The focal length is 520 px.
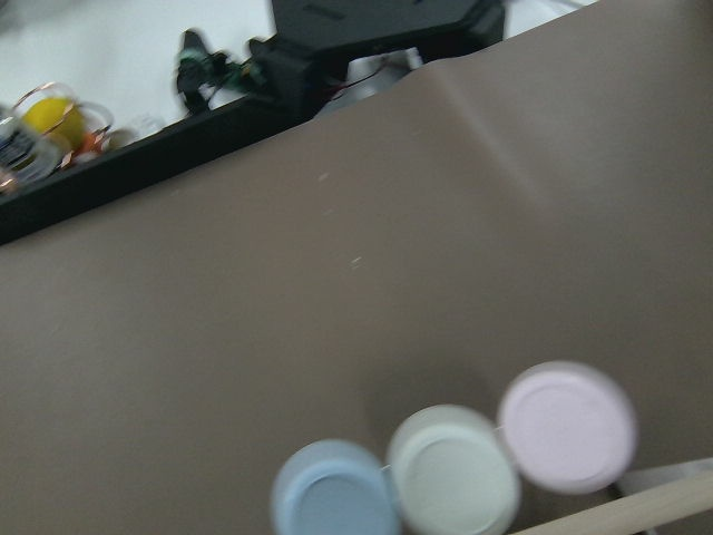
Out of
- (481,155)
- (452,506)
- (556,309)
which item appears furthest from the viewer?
(481,155)

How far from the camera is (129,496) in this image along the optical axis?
1.398 feet

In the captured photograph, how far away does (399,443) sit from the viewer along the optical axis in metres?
0.259

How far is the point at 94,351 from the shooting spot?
19.27 inches

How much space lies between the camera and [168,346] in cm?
47.8

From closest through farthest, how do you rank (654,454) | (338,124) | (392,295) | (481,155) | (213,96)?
1. (654,454)
2. (392,295)
3. (481,155)
4. (338,124)
5. (213,96)

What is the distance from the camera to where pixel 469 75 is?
53.9 centimetres

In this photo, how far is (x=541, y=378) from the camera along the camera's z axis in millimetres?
250

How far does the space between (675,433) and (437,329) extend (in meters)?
0.187

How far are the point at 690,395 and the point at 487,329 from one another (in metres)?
0.152

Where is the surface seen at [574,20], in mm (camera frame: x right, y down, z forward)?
(230, -264, 546)

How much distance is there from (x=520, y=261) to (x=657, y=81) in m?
0.234

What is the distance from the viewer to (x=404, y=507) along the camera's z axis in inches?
9.58

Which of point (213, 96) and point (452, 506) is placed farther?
point (213, 96)

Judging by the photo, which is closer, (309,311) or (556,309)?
(556,309)

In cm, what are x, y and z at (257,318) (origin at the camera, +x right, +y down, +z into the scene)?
(-9.0, 4.4, 47.3)

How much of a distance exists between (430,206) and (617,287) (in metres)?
0.174

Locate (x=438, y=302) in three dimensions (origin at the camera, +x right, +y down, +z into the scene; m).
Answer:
(0.070, 0.028, 0.446)

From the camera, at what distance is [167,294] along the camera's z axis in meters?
0.501

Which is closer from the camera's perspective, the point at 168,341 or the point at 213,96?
the point at 168,341

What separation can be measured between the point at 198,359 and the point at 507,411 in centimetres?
30.4

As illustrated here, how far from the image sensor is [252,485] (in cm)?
41.2

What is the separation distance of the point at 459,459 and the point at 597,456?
6.2 centimetres
